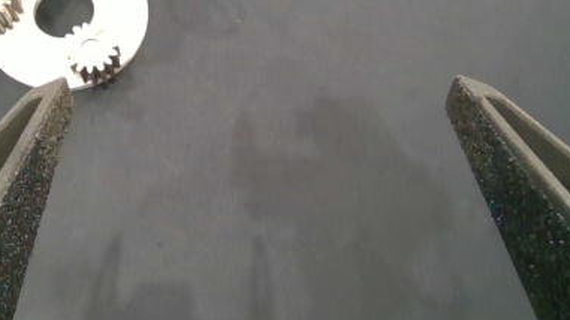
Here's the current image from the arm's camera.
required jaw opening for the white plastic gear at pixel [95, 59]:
1.5 inches
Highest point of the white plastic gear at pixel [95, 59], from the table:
1.3 inches
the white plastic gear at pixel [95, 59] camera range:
14.5 inches
